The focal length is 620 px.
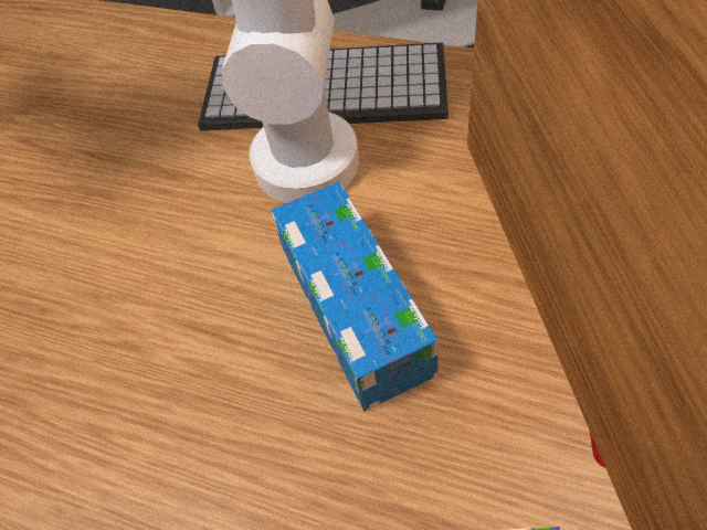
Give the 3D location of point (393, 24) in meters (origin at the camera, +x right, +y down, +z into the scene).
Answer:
(0.117, -0.700, 1.803)

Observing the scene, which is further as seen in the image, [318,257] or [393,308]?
[318,257]

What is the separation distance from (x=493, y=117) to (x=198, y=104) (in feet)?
1.29

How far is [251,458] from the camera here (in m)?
0.53

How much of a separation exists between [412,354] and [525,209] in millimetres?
171

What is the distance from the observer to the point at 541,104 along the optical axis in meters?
0.46

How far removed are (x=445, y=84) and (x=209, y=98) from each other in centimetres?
29.3

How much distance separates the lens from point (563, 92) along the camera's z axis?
1.370 ft

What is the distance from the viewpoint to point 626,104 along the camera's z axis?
0.34m

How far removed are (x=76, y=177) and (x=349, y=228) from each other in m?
0.38

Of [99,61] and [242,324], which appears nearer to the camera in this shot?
[242,324]

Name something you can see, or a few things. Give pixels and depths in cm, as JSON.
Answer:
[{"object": "box", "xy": [356, 296], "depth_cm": 52.3}]

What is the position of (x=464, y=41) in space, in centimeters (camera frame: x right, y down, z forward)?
(31.0, -62.4, 172.8)

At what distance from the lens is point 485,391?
538 mm

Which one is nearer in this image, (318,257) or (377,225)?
(318,257)

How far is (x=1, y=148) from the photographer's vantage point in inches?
30.71

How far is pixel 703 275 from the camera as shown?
0.999 feet

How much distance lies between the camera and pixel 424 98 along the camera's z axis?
2.408ft
